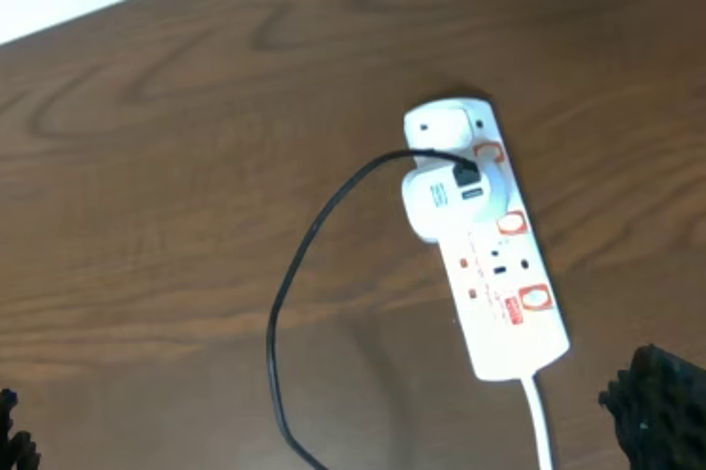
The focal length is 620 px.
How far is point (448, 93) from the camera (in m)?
0.501
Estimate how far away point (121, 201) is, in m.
0.556
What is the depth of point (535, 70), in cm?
48.8
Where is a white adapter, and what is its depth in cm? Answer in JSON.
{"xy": [467, 208], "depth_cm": 41.7}
